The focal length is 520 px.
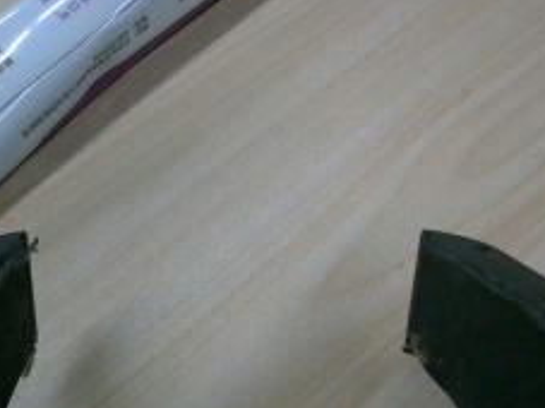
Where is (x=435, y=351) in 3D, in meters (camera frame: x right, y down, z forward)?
(0.027, 0.025, 0.093)

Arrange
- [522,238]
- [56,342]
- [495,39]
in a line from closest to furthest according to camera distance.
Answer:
[56,342] → [522,238] → [495,39]

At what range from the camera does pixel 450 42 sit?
16.8 centimetres

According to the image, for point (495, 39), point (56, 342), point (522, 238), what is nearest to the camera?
point (56, 342)

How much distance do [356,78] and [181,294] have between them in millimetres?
82

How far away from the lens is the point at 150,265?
12.5 cm

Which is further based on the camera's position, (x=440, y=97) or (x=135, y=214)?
(x=440, y=97)

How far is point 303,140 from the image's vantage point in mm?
146

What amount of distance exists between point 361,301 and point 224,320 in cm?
3.2

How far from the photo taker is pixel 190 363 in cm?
11.5

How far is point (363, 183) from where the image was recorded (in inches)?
5.56

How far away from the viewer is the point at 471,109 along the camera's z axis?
156mm

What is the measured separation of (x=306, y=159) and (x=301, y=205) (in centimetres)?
1.4

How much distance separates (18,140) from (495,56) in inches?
5.42

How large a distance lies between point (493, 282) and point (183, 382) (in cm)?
6.7

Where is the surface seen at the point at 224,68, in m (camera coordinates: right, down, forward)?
(-0.015, -0.040, 0.157)

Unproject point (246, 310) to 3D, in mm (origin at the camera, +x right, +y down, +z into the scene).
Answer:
(-7, 25, 122)

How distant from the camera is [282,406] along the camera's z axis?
0.370 ft

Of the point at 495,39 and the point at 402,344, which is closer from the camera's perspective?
the point at 402,344

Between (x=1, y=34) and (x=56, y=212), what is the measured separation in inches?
1.86

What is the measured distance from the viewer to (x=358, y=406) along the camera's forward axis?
11.5 centimetres

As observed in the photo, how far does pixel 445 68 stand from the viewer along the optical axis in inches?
6.41

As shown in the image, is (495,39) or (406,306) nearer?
(406,306)
